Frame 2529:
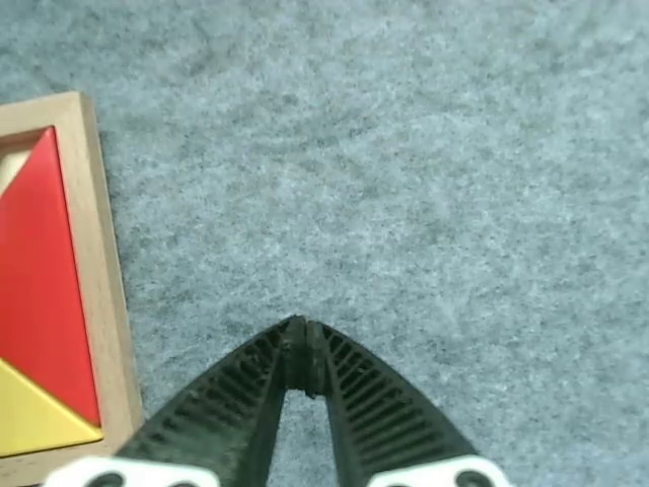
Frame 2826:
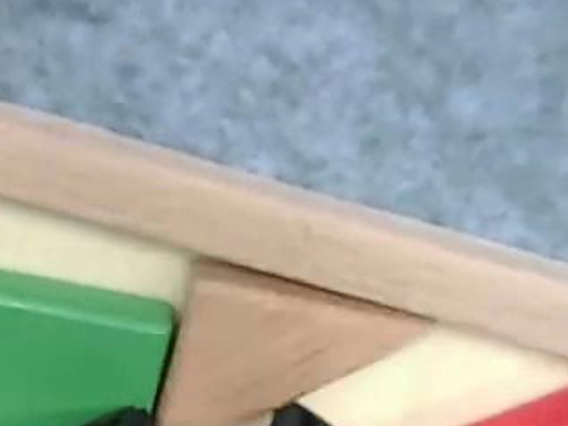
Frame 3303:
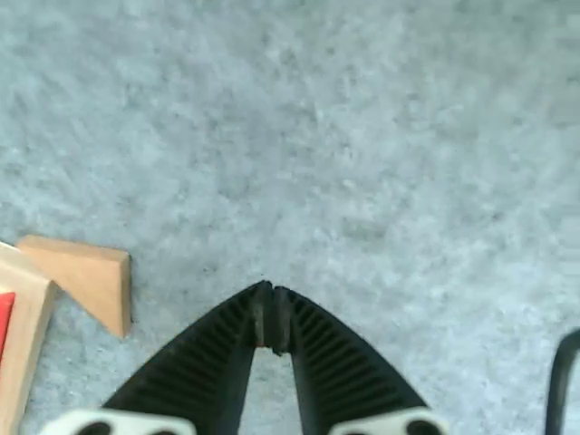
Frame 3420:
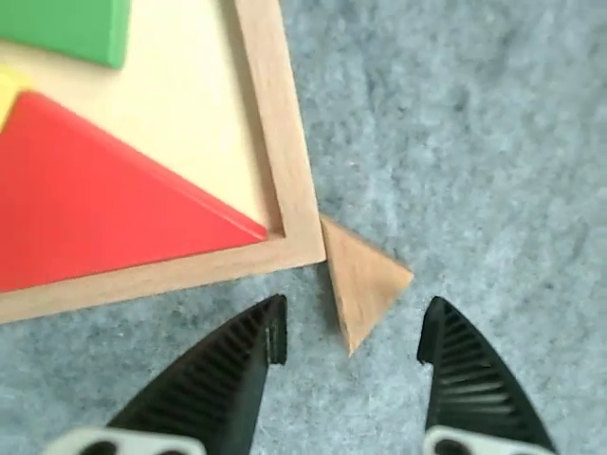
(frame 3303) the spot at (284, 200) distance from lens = 12.7 cm
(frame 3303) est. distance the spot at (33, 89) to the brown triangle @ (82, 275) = 5.9 cm
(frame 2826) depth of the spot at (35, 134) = 9.9 cm
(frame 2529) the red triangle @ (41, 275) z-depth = 14.4 cm
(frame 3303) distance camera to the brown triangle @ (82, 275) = 13.5 cm
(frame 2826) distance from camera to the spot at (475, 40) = 10.6 cm
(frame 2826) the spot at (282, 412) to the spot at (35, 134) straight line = 5.3 cm
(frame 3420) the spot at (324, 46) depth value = 11.2 cm
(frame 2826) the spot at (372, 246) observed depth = 10.8 cm
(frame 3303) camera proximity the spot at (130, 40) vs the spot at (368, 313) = the spot at (130, 40)
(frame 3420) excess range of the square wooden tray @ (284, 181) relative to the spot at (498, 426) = 3.5 cm
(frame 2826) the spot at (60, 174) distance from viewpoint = 10.0 cm
